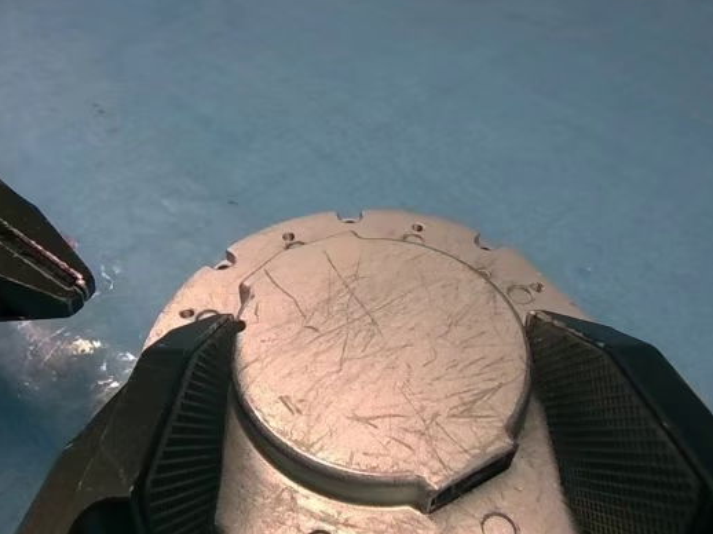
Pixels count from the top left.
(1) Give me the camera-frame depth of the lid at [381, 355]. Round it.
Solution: 0.10 m
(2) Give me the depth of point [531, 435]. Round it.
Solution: 0.09 m
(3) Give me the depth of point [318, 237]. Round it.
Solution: 0.13 m
